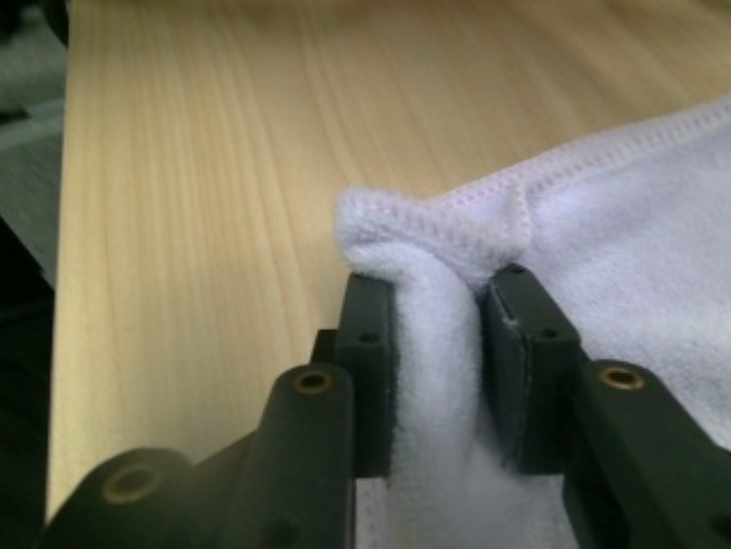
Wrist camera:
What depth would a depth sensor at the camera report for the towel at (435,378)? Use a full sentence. Looking through the camera, the towel at (435,378) is about 83 millimetres away.
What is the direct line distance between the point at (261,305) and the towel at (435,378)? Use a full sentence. The point at (261,305) and the towel at (435,378) are 58 millimetres apart.
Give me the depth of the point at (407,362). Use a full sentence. The scene depth at the point at (407,362) is 85 millimetres.
